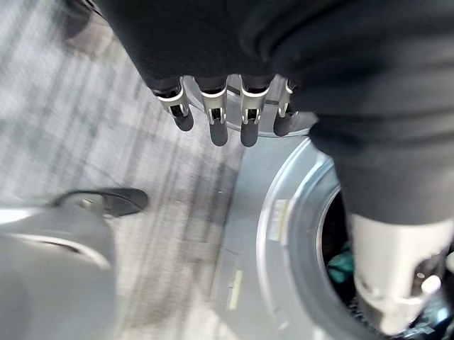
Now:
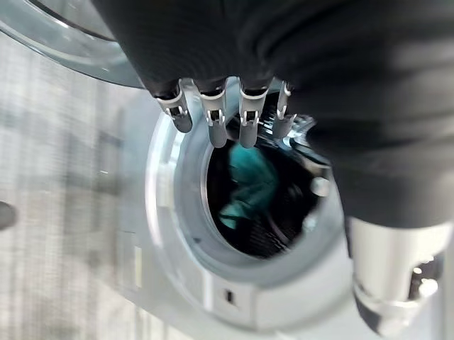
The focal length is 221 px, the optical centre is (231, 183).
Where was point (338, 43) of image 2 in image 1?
on the gripper
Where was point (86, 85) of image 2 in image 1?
hidden
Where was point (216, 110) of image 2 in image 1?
on the gripper
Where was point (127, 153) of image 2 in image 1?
[243, 180]
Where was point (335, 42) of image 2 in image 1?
on the gripper
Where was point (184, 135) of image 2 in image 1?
[307, 177]
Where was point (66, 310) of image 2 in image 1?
[167, 304]
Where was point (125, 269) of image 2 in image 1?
[220, 285]
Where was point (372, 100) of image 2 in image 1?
on the gripper
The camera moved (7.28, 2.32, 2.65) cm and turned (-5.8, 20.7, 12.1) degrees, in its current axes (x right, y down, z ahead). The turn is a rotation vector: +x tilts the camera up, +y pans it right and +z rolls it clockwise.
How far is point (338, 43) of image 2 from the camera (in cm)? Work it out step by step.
Match in image 1: it moves with the camera, so can't triangulate
Depth ≈ 4.8 cm
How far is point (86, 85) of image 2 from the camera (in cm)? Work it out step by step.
Match in image 1: hidden, so can't triangulate
Depth ≈ 55.9 cm
